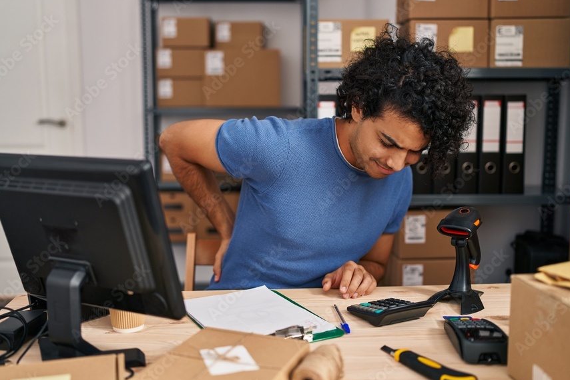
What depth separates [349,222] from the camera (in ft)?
4.55

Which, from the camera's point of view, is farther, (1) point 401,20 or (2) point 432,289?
(1) point 401,20

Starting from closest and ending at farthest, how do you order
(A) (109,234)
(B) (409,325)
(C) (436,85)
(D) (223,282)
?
1. (A) (109,234)
2. (B) (409,325)
3. (C) (436,85)
4. (D) (223,282)

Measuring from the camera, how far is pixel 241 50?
286cm

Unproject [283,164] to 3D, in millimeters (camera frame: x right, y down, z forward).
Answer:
(-3, -65, 1331)

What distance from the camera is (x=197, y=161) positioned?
1.46 m

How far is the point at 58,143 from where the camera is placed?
3.12 metres

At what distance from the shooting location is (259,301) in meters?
1.10

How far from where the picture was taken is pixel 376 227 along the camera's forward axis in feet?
4.70

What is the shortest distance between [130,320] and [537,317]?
682 millimetres

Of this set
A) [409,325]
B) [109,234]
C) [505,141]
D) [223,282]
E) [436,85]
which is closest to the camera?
[109,234]

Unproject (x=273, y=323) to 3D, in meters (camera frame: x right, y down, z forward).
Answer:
(-0.02, 0.25, 0.97)

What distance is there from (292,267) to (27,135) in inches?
93.1

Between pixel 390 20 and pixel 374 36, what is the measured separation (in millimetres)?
824

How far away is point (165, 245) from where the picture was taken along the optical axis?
749mm

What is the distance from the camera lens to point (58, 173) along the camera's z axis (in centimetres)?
77

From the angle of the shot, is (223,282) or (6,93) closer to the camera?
(223,282)

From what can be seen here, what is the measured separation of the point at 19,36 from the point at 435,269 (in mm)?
2619

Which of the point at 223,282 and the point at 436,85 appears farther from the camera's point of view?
the point at 223,282

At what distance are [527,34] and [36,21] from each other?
260 cm

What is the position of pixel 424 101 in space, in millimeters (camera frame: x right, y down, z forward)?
(315, -201, 1188)

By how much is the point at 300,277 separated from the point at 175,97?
178cm

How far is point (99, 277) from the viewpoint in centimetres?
81
